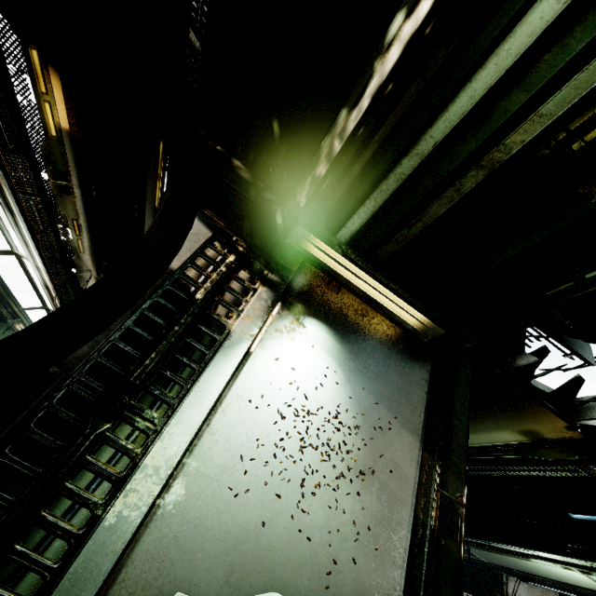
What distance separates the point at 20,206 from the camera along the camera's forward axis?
6.38m

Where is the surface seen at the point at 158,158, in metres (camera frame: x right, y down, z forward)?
(-2.19, -2.19, 4.69)

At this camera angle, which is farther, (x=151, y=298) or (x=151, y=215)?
(x=151, y=215)

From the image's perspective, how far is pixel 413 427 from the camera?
2447 millimetres

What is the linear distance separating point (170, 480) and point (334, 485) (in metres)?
1.03

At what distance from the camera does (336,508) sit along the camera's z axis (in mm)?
1796

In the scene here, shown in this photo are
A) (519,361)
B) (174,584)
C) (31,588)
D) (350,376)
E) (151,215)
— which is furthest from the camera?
(151,215)

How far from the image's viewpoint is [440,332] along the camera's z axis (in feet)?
9.07

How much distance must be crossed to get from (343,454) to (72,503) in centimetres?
154

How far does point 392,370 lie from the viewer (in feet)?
8.63

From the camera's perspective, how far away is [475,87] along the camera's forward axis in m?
1.52

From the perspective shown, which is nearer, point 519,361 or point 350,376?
point 350,376

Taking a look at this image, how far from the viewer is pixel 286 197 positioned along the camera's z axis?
3.01 metres

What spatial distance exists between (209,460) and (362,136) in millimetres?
2293

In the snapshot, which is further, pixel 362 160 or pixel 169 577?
pixel 362 160

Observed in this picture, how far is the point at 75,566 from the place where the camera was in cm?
130

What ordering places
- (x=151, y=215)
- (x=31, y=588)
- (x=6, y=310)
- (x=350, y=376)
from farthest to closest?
(x=6, y=310) > (x=151, y=215) > (x=350, y=376) > (x=31, y=588)

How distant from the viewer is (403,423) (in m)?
2.42

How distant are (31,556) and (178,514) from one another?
589 mm

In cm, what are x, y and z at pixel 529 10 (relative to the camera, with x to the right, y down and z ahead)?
(99, -123, 128)

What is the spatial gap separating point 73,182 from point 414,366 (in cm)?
725

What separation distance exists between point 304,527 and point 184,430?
917mm

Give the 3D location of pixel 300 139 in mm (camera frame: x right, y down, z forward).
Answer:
(21, -1441, 2705)
